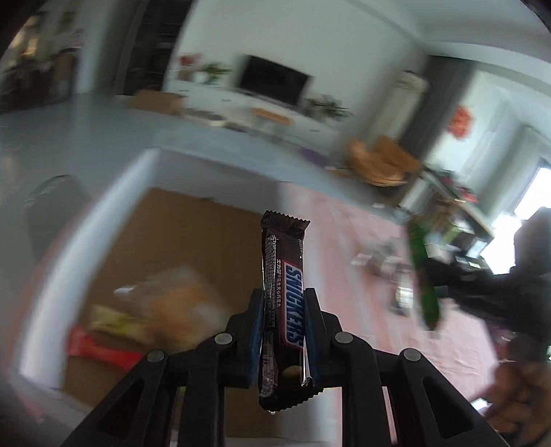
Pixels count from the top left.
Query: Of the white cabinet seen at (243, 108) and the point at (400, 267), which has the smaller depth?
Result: point at (400, 267)
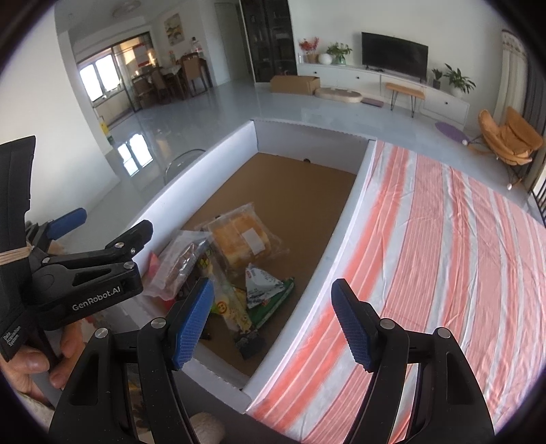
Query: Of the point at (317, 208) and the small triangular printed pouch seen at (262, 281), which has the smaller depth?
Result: small triangular printed pouch seen at (262, 281)
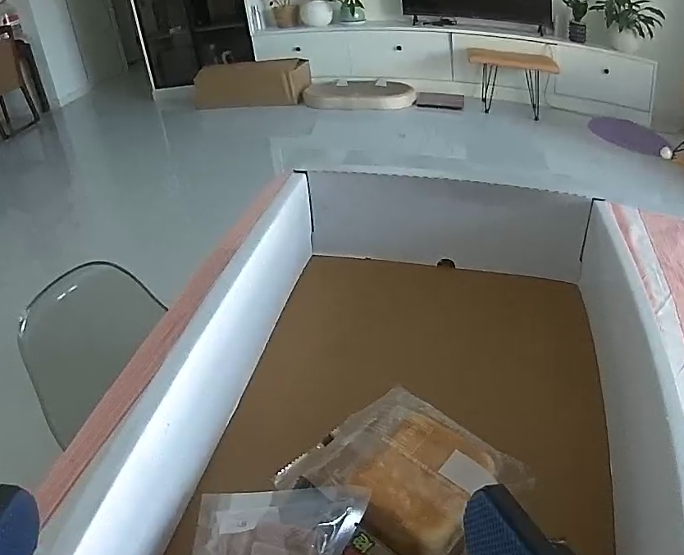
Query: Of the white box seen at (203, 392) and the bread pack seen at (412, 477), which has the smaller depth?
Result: bread pack
